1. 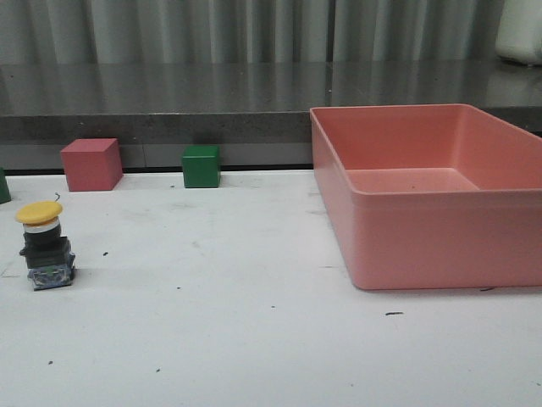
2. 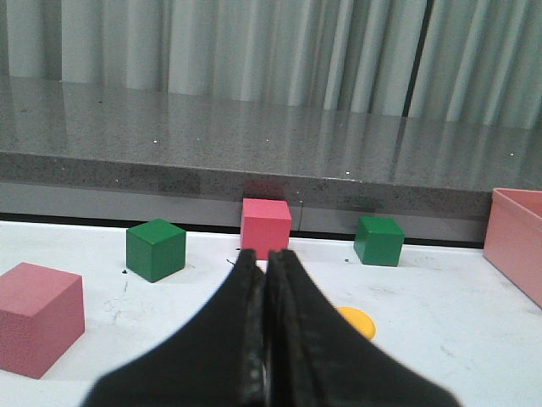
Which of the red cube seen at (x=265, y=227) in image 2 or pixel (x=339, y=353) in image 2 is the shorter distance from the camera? pixel (x=339, y=353) in image 2
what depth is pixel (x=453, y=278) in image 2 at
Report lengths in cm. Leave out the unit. 54.4
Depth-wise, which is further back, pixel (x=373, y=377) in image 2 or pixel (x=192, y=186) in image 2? pixel (x=192, y=186) in image 2
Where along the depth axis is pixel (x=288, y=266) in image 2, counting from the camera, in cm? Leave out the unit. 10.8
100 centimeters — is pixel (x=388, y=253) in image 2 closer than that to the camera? Yes
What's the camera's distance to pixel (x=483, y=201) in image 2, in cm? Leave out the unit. 60.5
